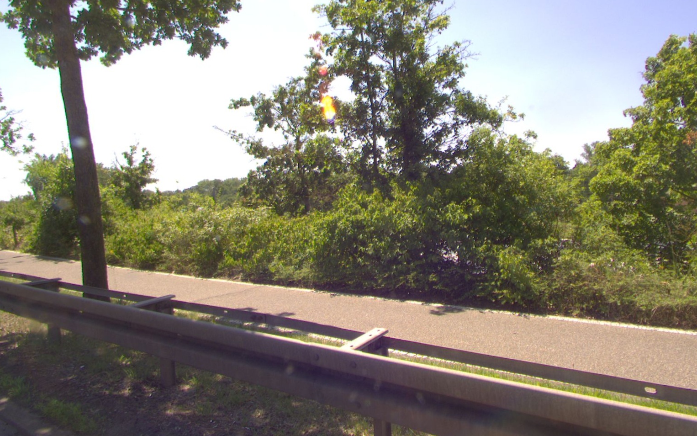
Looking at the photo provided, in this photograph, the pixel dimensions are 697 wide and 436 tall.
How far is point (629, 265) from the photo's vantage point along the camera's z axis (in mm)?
5493

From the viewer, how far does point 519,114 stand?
28.6 feet

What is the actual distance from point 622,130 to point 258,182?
11.3 m

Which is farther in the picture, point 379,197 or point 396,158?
point 396,158

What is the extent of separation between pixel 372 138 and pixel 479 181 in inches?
98.9

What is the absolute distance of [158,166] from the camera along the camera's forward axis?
2117cm

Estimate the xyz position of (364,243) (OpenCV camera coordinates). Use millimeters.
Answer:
(288, 430, 7817)

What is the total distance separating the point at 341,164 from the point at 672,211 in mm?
6178

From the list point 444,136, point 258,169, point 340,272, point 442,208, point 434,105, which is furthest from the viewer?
point 258,169

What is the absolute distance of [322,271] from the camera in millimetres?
7338

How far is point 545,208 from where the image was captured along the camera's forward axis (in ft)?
20.9

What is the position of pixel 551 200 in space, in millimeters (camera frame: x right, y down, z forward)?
(2935, -245, 6413)

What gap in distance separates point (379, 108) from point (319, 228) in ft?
10.2

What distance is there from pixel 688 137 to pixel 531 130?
259cm

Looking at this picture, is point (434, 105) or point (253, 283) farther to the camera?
point (434, 105)

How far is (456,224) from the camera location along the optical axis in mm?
6164

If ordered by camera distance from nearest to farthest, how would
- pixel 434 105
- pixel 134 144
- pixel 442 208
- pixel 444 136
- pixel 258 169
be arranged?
pixel 442 208, pixel 434 105, pixel 444 136, pixel 258 169, pixel 134 144

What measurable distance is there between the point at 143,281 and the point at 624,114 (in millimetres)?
9797

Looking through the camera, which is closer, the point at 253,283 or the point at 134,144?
the point at 253,283

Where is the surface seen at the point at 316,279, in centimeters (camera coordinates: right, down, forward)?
(-51, 95, 728)

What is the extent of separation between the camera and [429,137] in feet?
29.6

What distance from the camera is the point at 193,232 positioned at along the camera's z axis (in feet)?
32.6

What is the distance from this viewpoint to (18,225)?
19.6 meters
